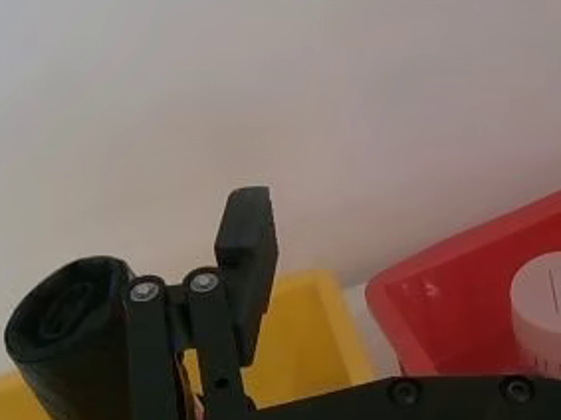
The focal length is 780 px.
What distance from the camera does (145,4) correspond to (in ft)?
1.229

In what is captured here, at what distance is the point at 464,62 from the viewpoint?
0.415 meters

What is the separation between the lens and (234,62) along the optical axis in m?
0.394

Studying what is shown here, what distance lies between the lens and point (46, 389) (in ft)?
0.915

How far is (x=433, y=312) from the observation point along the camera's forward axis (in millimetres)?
411

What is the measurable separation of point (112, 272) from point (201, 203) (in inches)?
6.18

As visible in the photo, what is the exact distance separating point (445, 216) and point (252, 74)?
15.2 centimetres

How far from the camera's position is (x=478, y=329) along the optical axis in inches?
16.83

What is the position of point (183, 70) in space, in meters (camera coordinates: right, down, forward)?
(-0.047, -0.070, 0.396)

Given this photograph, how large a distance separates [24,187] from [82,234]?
0.135ft

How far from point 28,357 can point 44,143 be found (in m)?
0.167

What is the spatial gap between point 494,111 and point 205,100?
163 mm

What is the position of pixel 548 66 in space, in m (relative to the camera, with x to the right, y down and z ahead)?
(0.154, -0.083, 0.430)

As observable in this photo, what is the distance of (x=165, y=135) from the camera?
0.419 metres

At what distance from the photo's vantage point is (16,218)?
437 millimetres

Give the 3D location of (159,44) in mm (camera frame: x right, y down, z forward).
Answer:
(-57, -80, 387)

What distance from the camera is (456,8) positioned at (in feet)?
1.305

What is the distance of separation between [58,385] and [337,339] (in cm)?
13.8
